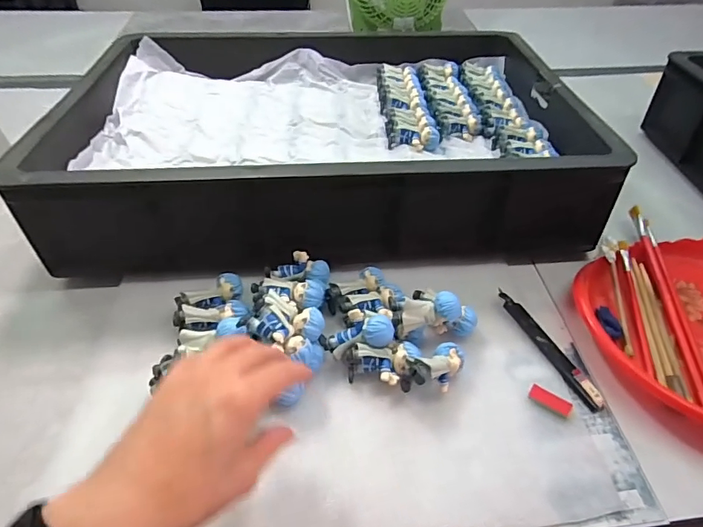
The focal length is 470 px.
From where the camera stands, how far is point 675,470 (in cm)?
35.1

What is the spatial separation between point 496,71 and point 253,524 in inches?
26.55

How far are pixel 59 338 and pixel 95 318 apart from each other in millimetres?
33

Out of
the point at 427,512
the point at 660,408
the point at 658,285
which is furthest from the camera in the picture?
the point at 658,285

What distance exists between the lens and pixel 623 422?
14.46 inches

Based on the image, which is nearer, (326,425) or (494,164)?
(326,425)

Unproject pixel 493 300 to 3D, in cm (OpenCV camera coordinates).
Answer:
(14.0, 3.6, 45.0)

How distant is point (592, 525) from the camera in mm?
314

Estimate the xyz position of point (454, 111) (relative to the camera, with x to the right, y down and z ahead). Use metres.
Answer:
(0.137, -0.200, 0.605)

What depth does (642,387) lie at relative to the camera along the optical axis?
0.367m

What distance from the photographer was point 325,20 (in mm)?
1052

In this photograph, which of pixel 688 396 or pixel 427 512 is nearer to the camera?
pixel 427 512

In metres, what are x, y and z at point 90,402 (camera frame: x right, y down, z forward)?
(-0.213, 0.114, 0.402)

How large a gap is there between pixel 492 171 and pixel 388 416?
0.230m

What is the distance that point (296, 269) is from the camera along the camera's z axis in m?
0.472

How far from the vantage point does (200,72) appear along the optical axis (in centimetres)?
71.6

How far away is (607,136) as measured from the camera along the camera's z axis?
1.496ft

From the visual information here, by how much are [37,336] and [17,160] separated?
160 millimetres

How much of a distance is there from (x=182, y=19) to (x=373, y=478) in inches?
44.92

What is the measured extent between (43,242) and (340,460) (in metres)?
0.347

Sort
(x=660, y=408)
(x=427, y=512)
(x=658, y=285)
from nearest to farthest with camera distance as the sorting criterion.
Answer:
(x=427, y=512) → (x=660, y=408) → (x=658, y=285)

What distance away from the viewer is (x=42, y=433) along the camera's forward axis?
0.384 m

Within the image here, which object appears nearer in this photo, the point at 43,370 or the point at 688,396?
the point at 688,396
